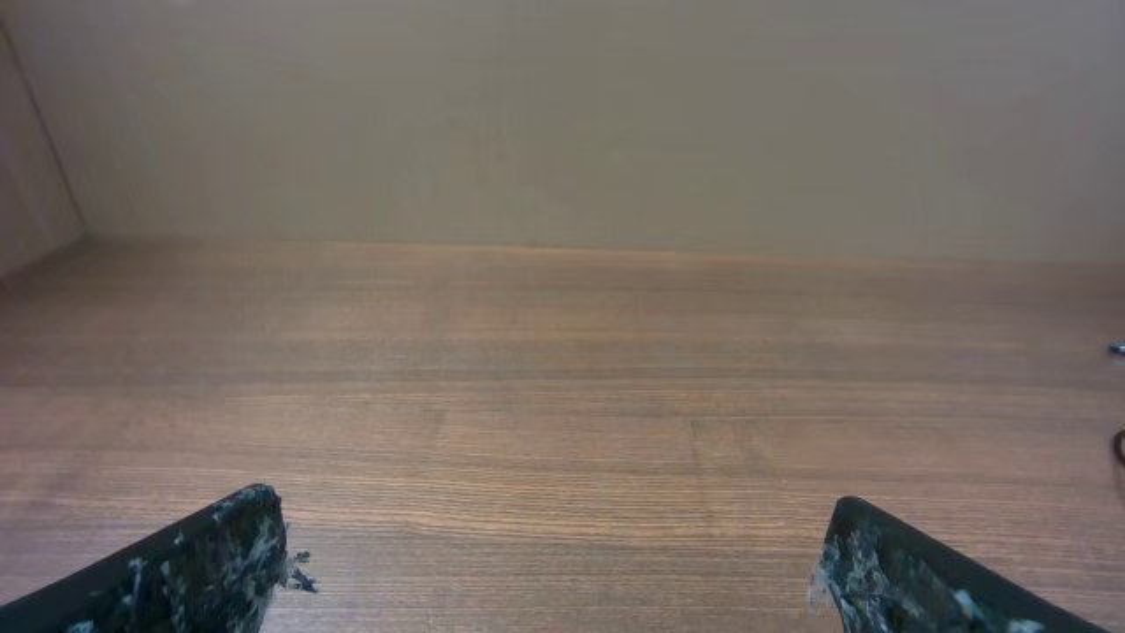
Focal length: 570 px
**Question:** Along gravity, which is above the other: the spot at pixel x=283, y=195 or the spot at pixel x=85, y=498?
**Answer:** the spot at pixel x=283, y=195

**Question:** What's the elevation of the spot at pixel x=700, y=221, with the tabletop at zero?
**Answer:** approx. 0.034 metres

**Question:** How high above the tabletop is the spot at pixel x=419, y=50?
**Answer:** approx. 0.195 metres

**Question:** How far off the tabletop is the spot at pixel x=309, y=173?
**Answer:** approx. 0.074 metres

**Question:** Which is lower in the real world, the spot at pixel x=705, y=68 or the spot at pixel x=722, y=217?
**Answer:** the spot at pixel x=722, y=217

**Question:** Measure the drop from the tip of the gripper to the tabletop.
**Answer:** approx. 0.172 metres

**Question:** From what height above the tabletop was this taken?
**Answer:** approx. 0.250 metres

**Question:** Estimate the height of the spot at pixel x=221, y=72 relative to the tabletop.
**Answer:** approx. 0.173 metres

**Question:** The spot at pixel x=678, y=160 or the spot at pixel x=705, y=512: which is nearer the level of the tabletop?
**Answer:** the spot at pixel x=705, y=512

